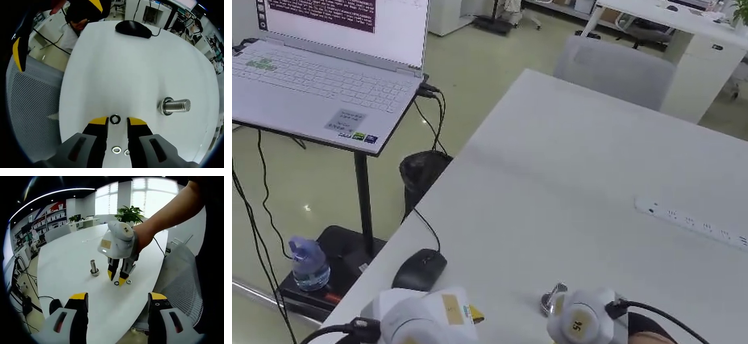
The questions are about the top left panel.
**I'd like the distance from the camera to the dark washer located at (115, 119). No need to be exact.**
The depth is 12 centimeters.

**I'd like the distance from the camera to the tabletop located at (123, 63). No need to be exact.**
The depth is 15 centimeters.

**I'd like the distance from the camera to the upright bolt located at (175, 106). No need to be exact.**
The depth is 8 centimeters.

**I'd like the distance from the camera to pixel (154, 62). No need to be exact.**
The depth is 15 centimeters.

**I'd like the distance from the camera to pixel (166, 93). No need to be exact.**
The depth is 13 centimeters.

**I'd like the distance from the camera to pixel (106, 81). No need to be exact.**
The depth is 14 centimeters.

